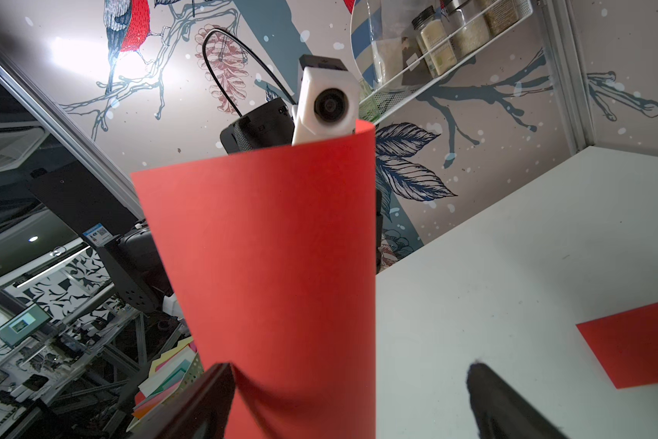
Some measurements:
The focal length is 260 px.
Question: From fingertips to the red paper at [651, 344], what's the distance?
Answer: 407 millimetres away.

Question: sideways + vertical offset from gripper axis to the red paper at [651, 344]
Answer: Move 346 millimetres to the right and 156 millimetres down.

